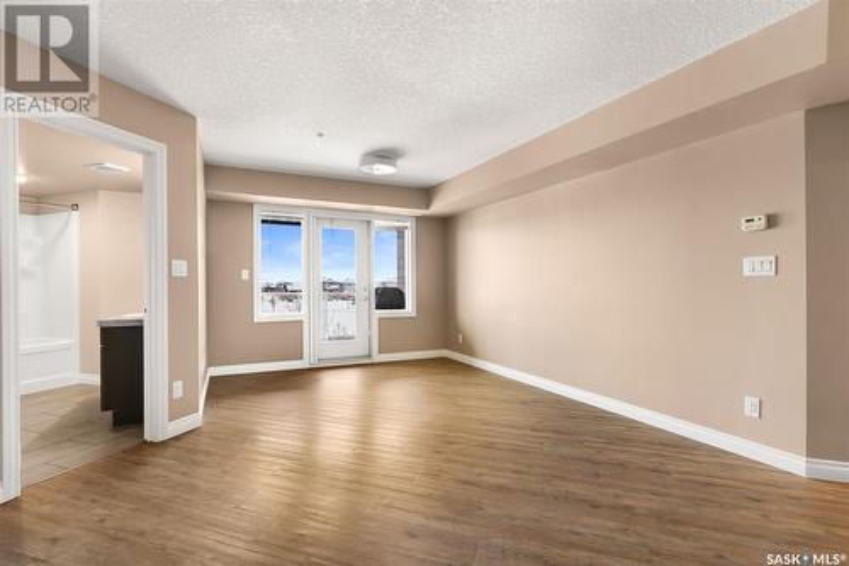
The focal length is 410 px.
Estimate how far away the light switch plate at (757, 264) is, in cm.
286.0
